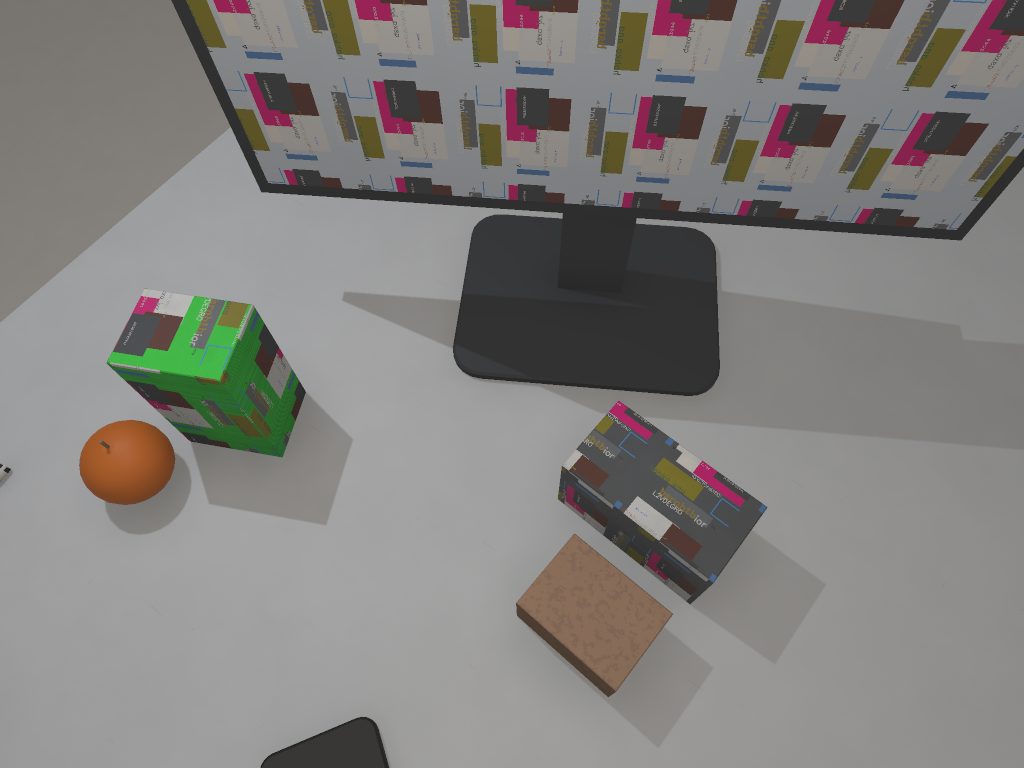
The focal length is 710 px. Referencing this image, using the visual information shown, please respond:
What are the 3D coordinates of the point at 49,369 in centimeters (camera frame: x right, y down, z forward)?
(-39.0, -1.2, 59.6)

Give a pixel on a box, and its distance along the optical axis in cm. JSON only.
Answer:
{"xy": [657, 501], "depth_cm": 46.0}

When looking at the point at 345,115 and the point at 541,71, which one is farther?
the point at 345,115

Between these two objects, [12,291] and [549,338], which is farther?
[12,291]

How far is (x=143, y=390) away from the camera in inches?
18.93

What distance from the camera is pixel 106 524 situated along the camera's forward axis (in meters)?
0.533

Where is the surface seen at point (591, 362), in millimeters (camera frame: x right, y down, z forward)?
(65, -18, 579)

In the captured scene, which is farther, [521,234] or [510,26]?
[521,234]

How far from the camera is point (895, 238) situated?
645 mm

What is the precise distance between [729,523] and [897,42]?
0.287 m

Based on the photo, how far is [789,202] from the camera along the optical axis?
18.96 inches

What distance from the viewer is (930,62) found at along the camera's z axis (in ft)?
1.245

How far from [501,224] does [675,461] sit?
29.0 cm

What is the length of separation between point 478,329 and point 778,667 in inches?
13.27

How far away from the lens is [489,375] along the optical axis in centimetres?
57.7

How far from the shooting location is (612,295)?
24.00 inches

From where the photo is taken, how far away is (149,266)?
645 mm

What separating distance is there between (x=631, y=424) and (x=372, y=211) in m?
0.342
